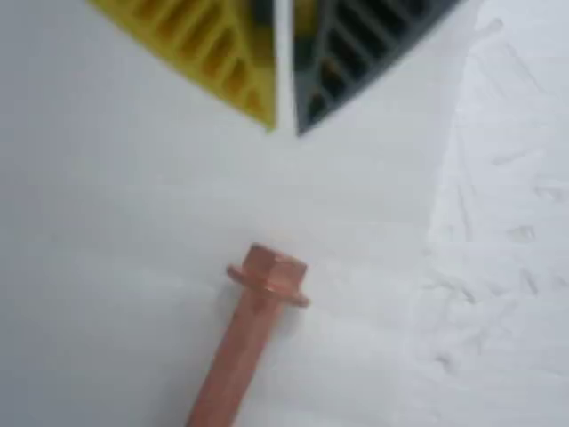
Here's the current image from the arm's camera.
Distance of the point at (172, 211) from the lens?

227 mm

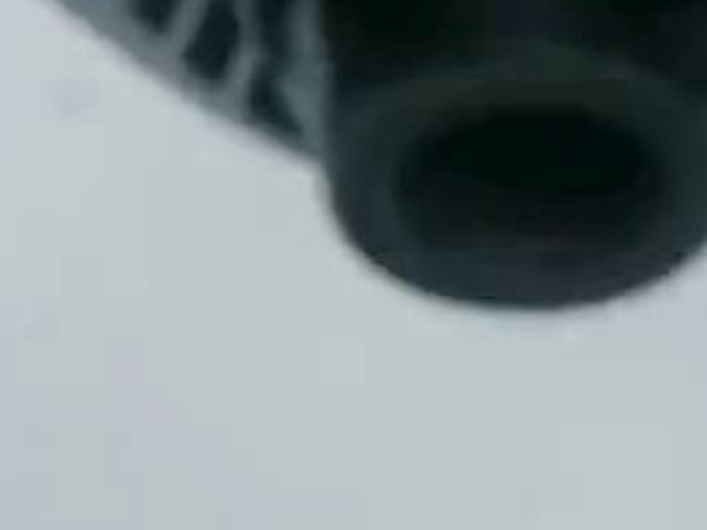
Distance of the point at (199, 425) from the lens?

257 mm

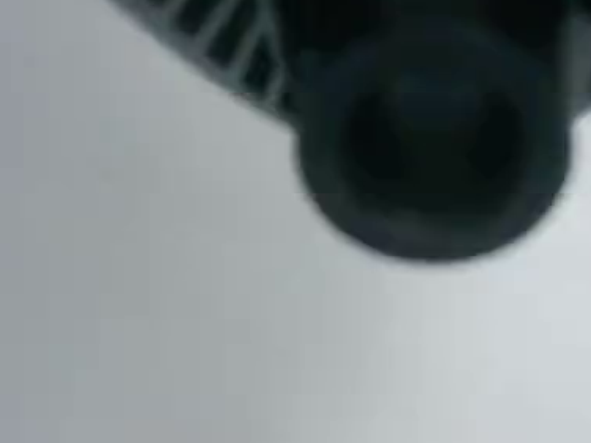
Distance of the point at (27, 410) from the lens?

200 mm

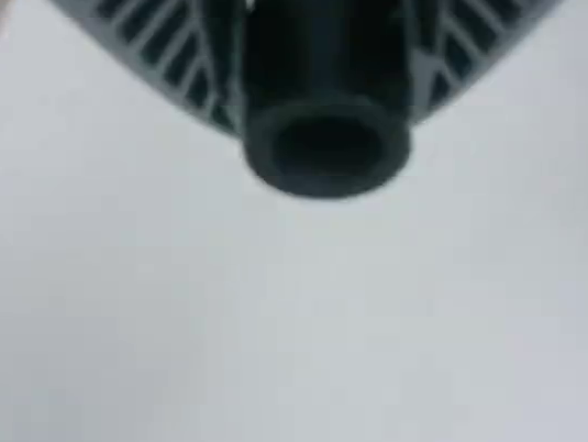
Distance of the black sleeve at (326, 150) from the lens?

70 mm

